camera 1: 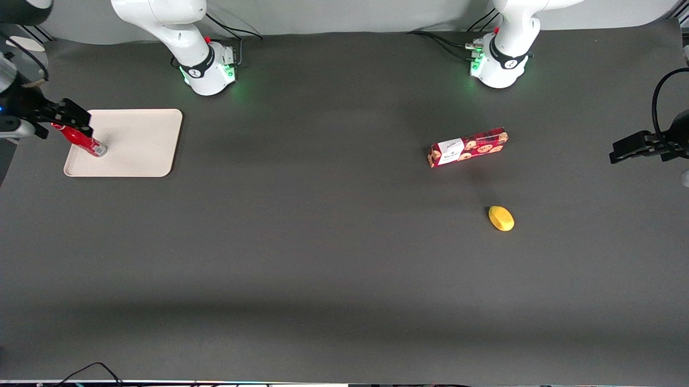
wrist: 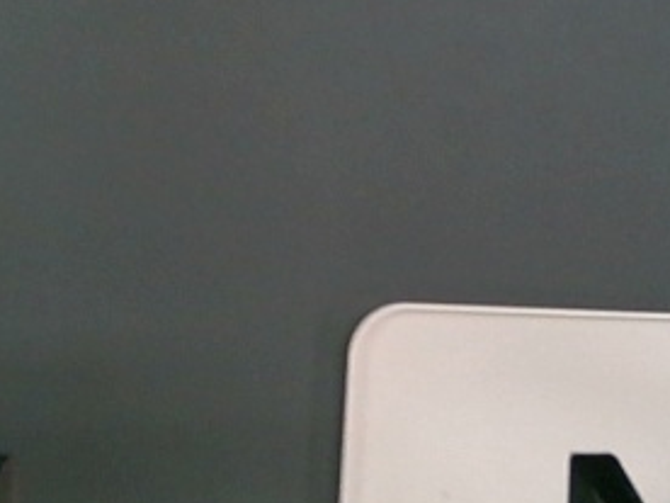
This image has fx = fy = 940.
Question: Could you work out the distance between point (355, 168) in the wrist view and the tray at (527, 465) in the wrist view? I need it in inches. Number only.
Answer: 8.8

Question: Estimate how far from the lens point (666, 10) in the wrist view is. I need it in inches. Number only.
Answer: 22.1

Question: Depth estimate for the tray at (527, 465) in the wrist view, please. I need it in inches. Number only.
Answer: 24.3

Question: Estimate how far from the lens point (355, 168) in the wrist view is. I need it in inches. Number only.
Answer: 22.4

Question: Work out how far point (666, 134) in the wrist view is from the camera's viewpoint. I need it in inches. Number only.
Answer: 22.8

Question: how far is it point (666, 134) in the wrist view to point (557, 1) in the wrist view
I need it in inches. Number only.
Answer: 4.3

